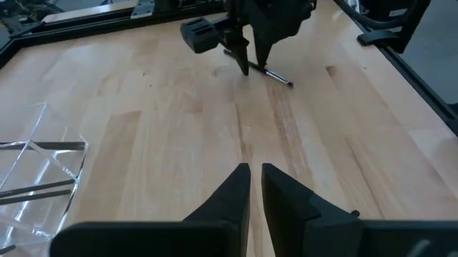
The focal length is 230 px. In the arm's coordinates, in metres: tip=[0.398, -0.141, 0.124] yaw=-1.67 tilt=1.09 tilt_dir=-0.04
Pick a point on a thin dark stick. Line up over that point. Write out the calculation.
Thin dark stick: at (13, 192)
Spot straight below the gripper: (258, 251)
Gap right in the image: about -0.237 m
Gap up in the image: about 0.048 m
Image right, in the arm's axes = (cos(yaw), sin(yaw)) = (cos(-1.67), sin(-1.67)) = (-0.099, -0.995)
Image up, in the arm's axes = (-sin(yaw), cos(yaw)) = (0.995, -0.099)
Move = gap right * image right + gap up * image up = -0.237 * (-0.099, -0.995) + 0.048 * (0.995, -0.099) = (0.071, 0.231) m
New position = tip + move = (0.398, -0.141) + (0.071, 0.231) = (0.469, 0.090) m
Distance to move = sqrt(0.071^2 + 0.231^2) = 0.242 m
Lined up before the move (within 0.02 m)? 0.242 >= 0.02, so no
